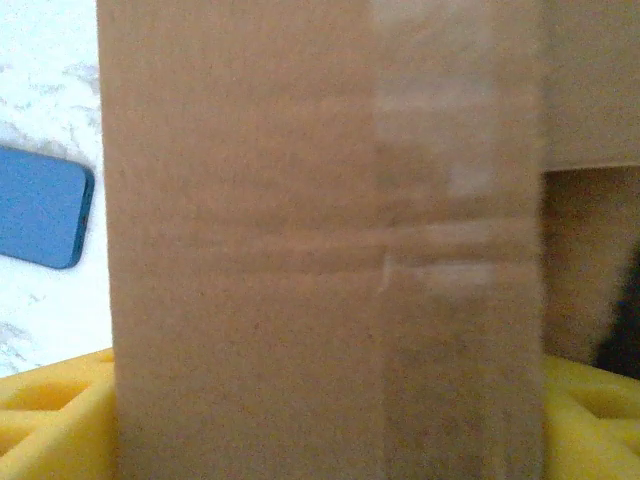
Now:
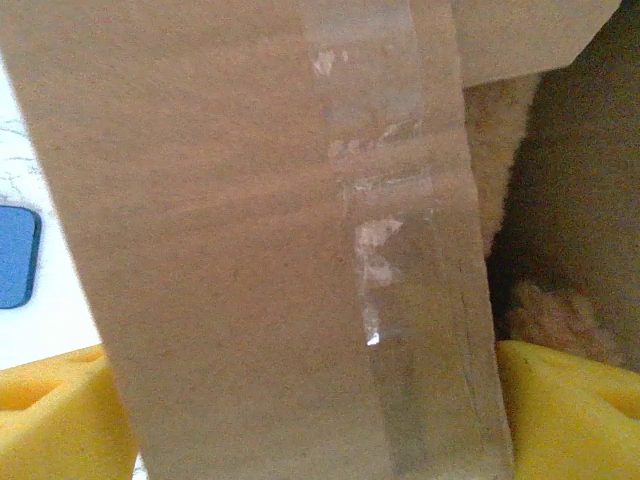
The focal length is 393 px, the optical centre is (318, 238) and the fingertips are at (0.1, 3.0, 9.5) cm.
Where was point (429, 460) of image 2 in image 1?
out of view
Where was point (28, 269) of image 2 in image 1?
[76, 230]
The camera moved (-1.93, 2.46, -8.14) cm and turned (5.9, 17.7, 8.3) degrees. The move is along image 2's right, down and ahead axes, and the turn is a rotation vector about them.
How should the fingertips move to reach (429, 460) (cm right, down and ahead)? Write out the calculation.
Same point in image 1: out of view, so can't triangulate
Estimated depth ≈ 7.7 cm
Right of the camera = (x - centre x) × depth / focal length = (429 - 318) × 7.7 / 393 = 2.2 cm
Down from the camera = (y - centre y) × depth / focal length = (460 - 238) × 7.7 / 393 = 4.3 cm
Offset = (right, down, depth) - fingertips = (2.2, 4.3, 7.7) - (0.1, 3.0, 9.5) = (2.1, 1.3, -1.8) cm
Is that point where the fingertips would close? maybe
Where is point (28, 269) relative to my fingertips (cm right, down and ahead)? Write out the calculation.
Same point in image 1: (76, 230)
Lens distortion: small
Corrected for the turn = (76, 230) rotated by (-5.9, -17.7, -8.3) degrees = (-137, 332)
Disparity in x = -137 - 28 = -165 px
Pixels from centre = -137 - 318 = -455 px
Depth = (focal length × move right - pixels from centre × move ahead) / disparity = (393 × (-1.93) - (-455) × (-8.14)) / (-165) = (-758.49 - 3703.7) / (-165) = -4462.19 / (-165) = 27.0 cm
Right of the camera ≈ -20.2 cm
Down from the camera ≈ 2.2 cm
Offset = (right, down, depth) - fingertips = (-20.2, 2.2, 27.0) - (0.1, 3.0, 9.5) = (-20.3, -0.8, 17.5) cm
Is that point where the fingertips would close? no
